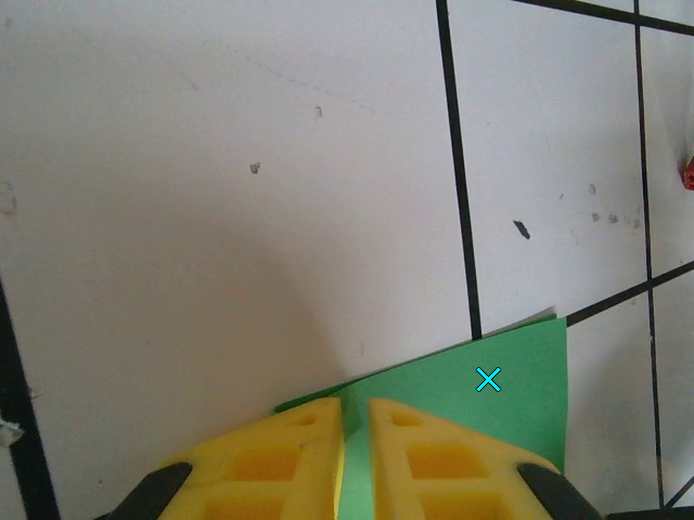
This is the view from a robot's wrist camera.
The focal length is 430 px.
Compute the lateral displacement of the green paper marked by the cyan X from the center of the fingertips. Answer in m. 0.039m to the right
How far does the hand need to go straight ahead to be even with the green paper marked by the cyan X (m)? 0.025m
